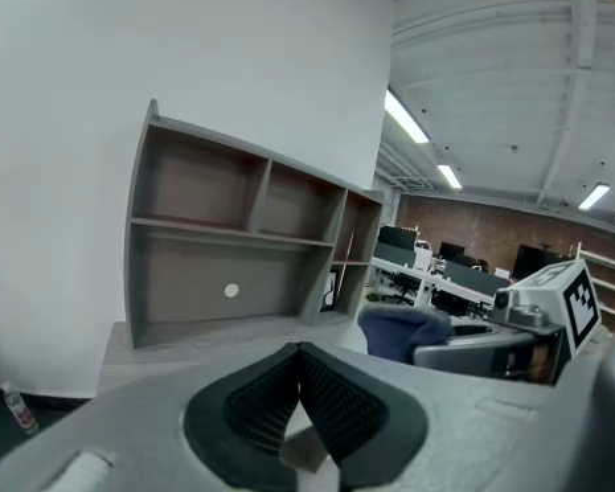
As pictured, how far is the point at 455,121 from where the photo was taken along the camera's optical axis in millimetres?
2280

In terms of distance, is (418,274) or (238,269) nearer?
(238,269)

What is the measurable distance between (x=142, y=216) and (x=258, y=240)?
0.378 meters

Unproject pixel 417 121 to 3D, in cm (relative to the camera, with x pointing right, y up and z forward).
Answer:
(131.6, 149.8, 199.4)

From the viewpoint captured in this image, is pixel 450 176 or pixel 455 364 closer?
pixel 455 364

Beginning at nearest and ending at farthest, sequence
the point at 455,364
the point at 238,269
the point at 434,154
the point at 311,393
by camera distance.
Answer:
the point at 311,393 < the point at 455,364 < the point at 238,269 < the point at 434,154

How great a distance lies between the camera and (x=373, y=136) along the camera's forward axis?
0.961 meters

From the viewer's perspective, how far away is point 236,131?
566 mm

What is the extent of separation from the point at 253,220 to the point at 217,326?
15.35 inches

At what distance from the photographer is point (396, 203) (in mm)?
4952

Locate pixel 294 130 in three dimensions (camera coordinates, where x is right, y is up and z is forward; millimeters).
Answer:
(-49, 434, 686)

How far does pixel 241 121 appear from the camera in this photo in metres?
0.567

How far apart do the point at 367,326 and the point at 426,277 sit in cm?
277.2

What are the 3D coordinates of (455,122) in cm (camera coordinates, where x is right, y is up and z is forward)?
(221.1, 184.6, 230.3)

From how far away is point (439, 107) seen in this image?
7.037 ft

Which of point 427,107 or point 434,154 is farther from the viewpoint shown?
point 434,154

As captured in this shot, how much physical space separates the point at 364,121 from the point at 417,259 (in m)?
2.429

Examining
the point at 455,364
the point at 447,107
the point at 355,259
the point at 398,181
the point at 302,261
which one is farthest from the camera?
the point at 398,181

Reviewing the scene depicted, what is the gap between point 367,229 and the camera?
93.0 cm

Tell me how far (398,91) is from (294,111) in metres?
2.471

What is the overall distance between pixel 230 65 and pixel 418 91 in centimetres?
265.8

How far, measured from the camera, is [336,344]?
0.691m

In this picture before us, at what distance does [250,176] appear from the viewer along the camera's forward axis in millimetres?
602
